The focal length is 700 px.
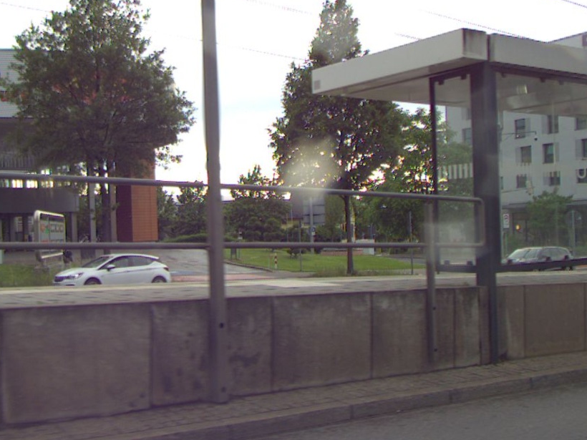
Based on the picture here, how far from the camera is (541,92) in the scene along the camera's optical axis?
36.3ft

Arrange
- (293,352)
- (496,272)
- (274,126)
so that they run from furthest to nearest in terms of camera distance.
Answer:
(274,126) → (496,272) → (293,352)

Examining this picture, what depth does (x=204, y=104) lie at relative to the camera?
18.5ft

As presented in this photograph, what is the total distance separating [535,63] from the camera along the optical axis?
28.6ft

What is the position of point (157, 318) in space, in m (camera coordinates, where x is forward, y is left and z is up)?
(5.42, 1.06, -0.74)

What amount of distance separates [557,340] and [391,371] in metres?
2.93

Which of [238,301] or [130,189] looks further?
[130,189]

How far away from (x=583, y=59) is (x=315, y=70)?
3148 mm

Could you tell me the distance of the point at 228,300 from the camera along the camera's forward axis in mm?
5871

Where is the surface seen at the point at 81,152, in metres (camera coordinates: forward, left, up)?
(29.98, 9.31, 2.89)

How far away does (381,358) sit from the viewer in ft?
23.1

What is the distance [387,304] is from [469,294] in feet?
4.14

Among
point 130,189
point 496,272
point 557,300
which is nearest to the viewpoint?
point 557,300

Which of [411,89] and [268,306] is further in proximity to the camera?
[411,89]

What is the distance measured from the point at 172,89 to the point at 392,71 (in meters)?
21.8

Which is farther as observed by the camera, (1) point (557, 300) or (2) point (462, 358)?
(1) point (557, 300)

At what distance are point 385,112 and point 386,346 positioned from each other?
29.5m

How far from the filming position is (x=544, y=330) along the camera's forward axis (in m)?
8.84

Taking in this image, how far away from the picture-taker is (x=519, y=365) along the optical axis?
7644 mm

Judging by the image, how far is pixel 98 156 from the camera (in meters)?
27.8

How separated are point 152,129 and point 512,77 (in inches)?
762

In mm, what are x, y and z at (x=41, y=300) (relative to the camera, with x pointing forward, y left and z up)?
(4803, 1788, -551)

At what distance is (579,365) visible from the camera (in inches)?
321
